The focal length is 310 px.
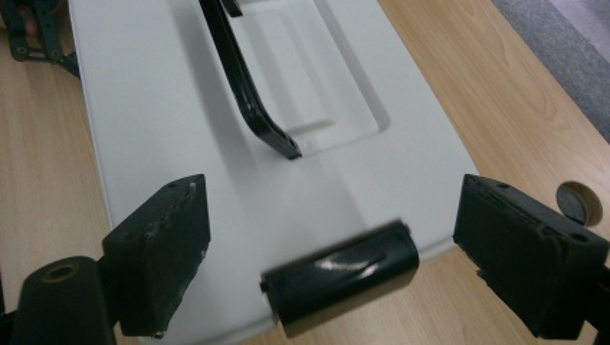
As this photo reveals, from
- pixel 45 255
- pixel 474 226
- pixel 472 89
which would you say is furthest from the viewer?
pixel 472 89

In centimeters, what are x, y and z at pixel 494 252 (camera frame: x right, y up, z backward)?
(5.0, -2.1, -8.2)

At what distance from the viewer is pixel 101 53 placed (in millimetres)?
212

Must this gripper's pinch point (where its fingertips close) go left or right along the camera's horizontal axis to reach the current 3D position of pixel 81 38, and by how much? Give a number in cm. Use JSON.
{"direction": "left", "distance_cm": 16.3}

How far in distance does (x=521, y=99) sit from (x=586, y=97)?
0.972 m

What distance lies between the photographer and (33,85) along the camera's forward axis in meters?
0.311

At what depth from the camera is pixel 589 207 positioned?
1.061 ft

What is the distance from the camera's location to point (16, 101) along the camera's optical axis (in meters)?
0.304

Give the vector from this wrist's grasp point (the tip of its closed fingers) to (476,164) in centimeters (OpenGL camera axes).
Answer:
(17.2, 1.4, -21.4)

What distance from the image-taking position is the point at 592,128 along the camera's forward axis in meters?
0.355

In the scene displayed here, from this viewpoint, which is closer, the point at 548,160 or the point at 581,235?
the point at 581,235

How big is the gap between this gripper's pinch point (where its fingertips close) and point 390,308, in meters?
0.203

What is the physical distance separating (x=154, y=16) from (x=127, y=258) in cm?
22.3

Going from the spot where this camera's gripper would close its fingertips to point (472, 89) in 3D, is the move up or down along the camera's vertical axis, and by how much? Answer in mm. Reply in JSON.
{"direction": "up", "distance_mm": 102}

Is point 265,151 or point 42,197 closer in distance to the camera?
point 265,151

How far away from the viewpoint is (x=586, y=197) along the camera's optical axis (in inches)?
12.86

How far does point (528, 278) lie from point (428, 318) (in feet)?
0.755

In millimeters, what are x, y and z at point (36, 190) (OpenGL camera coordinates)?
(-239, -16, -277)

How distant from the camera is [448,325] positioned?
26.9 centimetres

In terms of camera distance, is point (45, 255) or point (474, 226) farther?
point (45, 255)

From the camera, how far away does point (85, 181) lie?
0.283 m

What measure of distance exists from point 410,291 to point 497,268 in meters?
0.215

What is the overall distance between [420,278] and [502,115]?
8.29 inches

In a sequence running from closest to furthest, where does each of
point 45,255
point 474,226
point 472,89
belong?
point 474,226 → point 45,255 → point 472,89

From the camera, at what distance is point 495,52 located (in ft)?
1.251

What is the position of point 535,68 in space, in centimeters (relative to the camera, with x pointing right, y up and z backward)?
(28.2, 12.7, -37.8)
